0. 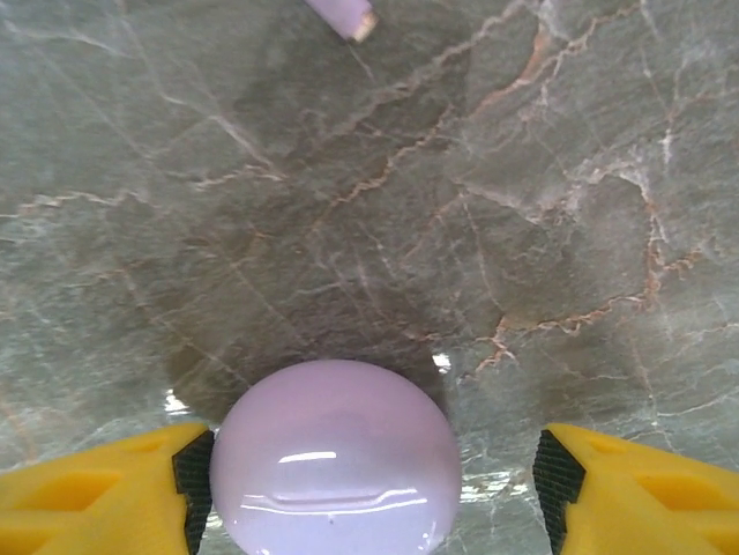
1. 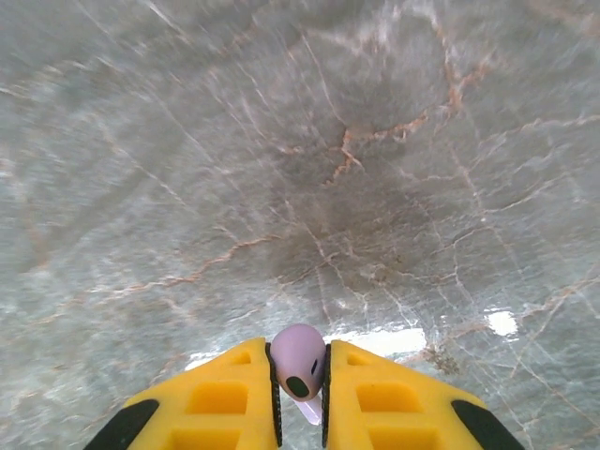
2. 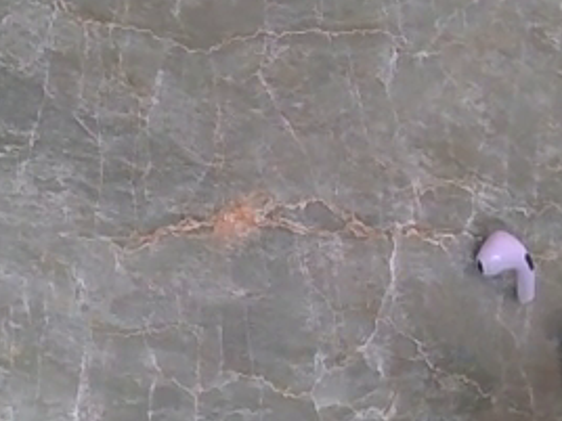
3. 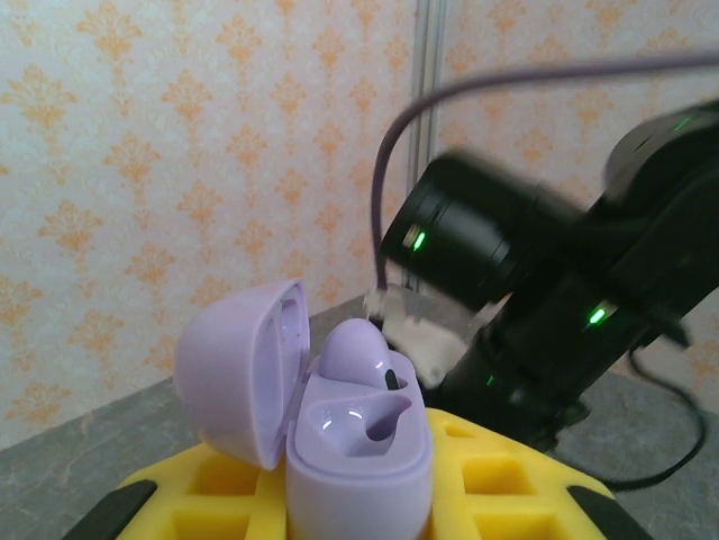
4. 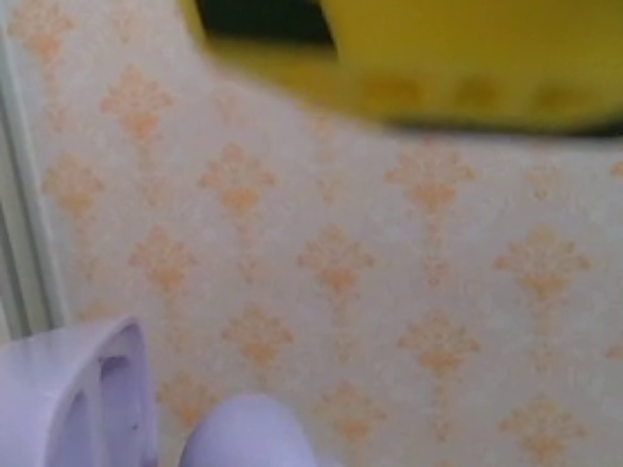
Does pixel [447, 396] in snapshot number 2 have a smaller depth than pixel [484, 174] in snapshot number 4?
yes
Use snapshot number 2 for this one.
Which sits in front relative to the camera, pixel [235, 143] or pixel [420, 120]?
pixel [235, 143]
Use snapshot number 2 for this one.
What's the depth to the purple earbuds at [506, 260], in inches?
11.4 inches
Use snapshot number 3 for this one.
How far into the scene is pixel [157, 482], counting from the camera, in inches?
2.5 inches
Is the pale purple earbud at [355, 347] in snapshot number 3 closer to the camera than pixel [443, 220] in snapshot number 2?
yes
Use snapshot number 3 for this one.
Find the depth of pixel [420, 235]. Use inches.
8.1 inches
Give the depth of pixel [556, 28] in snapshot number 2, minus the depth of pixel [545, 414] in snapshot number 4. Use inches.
-11.4 inches
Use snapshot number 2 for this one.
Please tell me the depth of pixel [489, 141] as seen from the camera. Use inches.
12.0 inches
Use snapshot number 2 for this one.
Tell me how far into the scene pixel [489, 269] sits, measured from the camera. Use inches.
11.5 inches
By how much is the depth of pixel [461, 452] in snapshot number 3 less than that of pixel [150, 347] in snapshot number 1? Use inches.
2.3 inches
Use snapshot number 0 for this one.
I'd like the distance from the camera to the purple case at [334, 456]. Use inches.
3.1 inches
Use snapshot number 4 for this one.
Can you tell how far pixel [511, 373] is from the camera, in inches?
24.4 inches
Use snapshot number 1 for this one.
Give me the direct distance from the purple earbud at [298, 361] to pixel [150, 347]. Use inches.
2.8 inches
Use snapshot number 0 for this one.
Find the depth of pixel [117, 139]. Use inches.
3.0 inches
